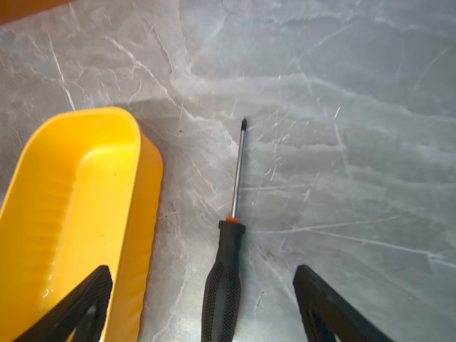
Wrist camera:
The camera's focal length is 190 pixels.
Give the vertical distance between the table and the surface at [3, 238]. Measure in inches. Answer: 2.3
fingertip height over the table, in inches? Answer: 3.7
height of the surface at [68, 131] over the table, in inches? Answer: 1.9
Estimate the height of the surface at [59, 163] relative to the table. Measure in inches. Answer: 1.2
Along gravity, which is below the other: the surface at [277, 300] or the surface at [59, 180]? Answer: surface at [277, 300]
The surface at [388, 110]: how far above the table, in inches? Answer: 0.0
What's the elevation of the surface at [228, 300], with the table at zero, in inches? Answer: 1.0
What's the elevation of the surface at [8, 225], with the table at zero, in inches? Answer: 2.3
